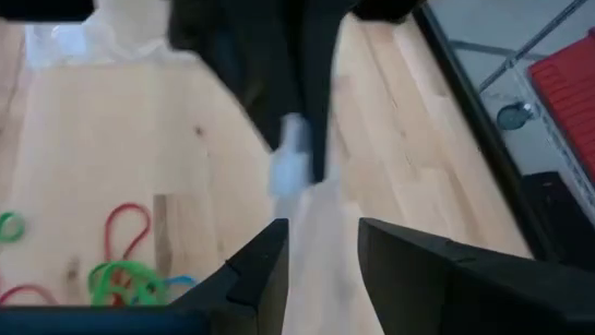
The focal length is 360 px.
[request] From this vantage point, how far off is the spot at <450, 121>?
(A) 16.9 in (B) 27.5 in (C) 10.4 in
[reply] (A)
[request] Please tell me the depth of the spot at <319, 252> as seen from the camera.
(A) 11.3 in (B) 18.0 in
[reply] (A)
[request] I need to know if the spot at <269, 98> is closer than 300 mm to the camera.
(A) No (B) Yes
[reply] (B)
